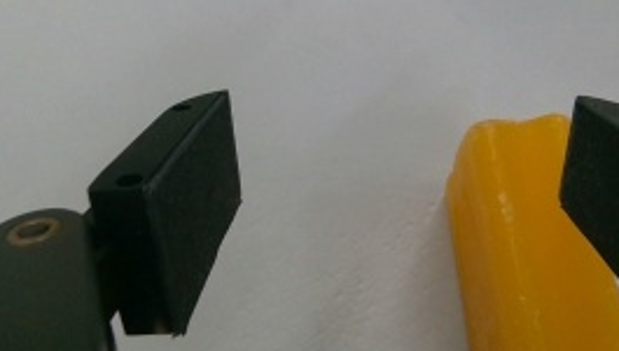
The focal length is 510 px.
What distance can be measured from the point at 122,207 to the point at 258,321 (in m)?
0.127

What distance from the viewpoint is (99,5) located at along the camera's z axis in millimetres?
250

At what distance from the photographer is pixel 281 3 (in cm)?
24.1

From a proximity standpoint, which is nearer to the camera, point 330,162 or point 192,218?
point 192,218

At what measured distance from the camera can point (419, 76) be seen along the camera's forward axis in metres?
0.221

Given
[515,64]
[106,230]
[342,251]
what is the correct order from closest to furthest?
[106,230] → [342,251] → [515,64]

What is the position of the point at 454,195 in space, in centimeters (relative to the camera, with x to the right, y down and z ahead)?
(5.3, 0.7, 18.0)

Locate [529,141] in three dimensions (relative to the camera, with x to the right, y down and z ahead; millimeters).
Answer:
(63, -10, 140)

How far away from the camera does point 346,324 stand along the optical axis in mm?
189

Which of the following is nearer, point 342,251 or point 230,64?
point 342,251

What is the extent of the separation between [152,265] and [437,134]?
156 millimetres

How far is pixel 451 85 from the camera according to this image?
0.218 meters

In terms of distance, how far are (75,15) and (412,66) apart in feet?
0.529

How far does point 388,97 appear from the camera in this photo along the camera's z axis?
0.717ft

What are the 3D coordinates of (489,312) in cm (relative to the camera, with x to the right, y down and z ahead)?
(5.2, 3.9, 14.3)

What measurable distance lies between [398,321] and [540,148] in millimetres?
85

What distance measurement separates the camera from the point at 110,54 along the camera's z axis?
23.9 centimetres

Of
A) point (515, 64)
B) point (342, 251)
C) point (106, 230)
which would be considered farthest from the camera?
point (515, 64)

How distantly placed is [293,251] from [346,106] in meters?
0.066

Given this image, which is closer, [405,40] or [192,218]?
[192,218]

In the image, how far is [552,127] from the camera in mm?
140

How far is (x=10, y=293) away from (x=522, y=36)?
0.220m

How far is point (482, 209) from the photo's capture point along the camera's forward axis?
141mm
